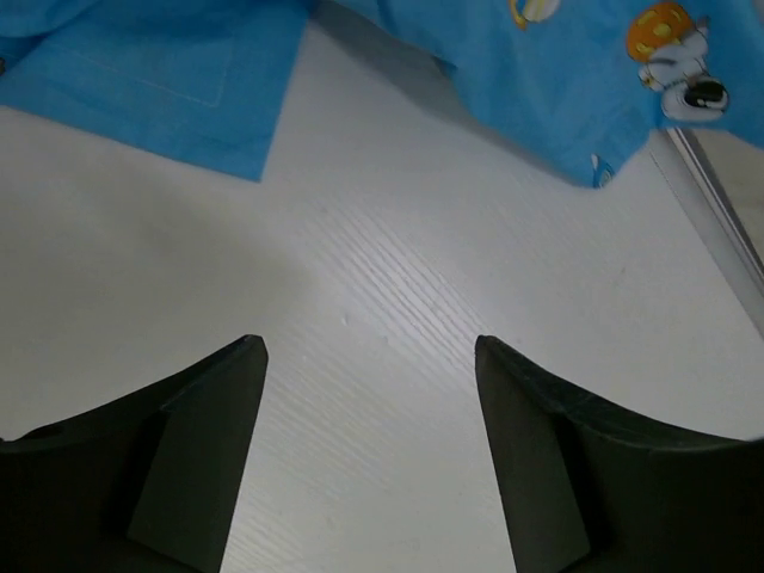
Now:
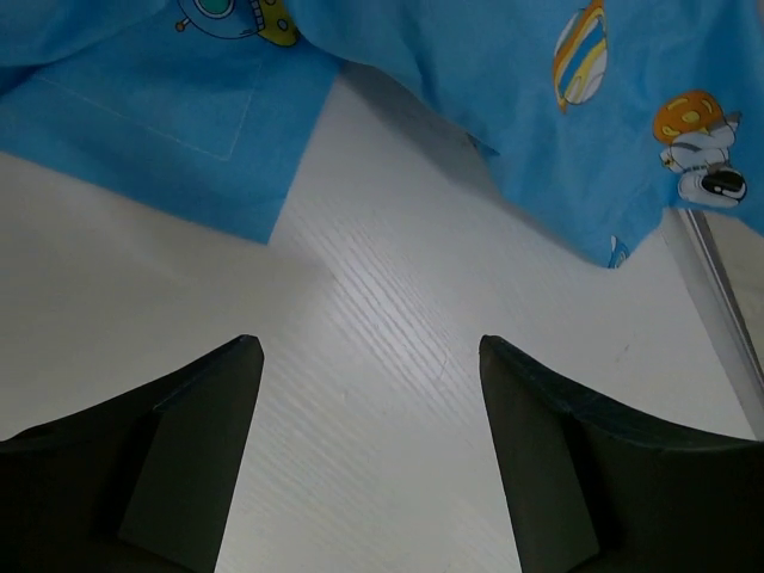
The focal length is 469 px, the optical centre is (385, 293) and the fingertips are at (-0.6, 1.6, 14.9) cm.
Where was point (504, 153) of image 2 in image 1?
[463, 67]
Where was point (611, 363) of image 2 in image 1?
[609, 287]
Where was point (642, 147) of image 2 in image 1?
[615, 65]
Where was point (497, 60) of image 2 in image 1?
out of view
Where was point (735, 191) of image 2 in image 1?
[718, 101]
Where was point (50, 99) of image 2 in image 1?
[57, 62]
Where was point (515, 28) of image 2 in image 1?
out of view
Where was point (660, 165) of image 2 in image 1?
[640, 85]
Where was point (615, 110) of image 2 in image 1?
[577, 26]
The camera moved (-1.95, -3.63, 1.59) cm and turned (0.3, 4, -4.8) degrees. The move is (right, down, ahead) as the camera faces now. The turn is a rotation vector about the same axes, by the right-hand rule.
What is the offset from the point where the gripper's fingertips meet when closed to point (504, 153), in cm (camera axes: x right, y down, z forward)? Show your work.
Match in image 1: (463, 67)
Lens distortion: small
Without the rotation = (463, 67) rotated by (-0.3, -4, 4.8) degrees = (448, 78)
Parallax in y = 78 - 153 = -75 px
Pixels from centre = 78 - 293 = -215 px
Depth = (focal length · move down - pixels from centre · move ahead) / parallax = (469 · (-3.63) - (-215) · 1.59) / (-75) = (-1702.47 - (-341.85)) / (-75) = -1360.62 / (-75) = 18.1 cm
Right of the camera = (x - centre x) · depth / focal length = (504 - 385) · 18.1 / 469 = 4.6 cm
Down from the camera = (y - centre y) · depth / focal length = (153 - 293) · 18.1 / 469 = -5.4 cm
Offset = (right, down, depth) - fingertips = (4.6, -5.4, 18.1) - (-0.6, 1.6, 14.9) = (5.2, -7.0, 3.2) cm
Would the fingertips close on that exact spot? no
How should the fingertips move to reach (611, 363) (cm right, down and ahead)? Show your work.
Match in image 1: (609, 287)
Lens distortion: small
Without the rotation = (609, 287) rotated by (-0.3, -4, 4.8) degrees = (570, 306)
Parallax in y = 306 - 363 = -57 px
Pixels from centre = 306 - 293 = 13 px
Depth = (focal length · move down - pixels from centre · move ahead) / parallax = (469 · (-3.63) - 13 · 1.59) / (-57) = (-1702.47 - 20.67) / (-57) = -1723.14 / (-57) = 30.2 cm
Right of the camera ≈ 14.7 cm
Down from the camera ≈ 4.6 cm
Offset = (right, down, depth) - fingertips = (14.7, 4.6, 30.2) - (-0.6, 1.6, 14.9) = (15.3, 3.0, 15.3) cm
Would the fingertips close on that exact spot? no
